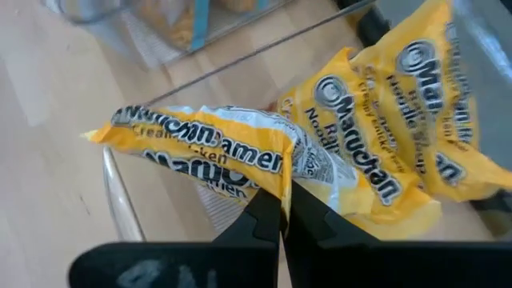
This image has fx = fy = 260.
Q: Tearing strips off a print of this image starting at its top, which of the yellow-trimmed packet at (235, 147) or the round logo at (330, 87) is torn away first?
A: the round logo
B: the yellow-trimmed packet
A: A
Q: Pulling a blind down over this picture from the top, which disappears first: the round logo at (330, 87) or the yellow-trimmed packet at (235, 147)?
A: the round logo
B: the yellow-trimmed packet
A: A
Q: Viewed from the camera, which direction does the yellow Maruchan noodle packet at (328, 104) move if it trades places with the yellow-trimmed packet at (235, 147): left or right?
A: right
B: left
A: B
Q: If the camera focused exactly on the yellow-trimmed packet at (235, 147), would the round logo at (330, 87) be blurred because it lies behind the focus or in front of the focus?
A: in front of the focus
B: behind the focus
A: B
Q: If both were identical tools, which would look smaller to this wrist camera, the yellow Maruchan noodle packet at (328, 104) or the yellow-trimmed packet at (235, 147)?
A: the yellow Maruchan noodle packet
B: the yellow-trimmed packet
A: A
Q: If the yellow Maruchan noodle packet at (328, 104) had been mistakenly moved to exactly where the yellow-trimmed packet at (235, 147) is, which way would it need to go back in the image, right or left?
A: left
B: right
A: B
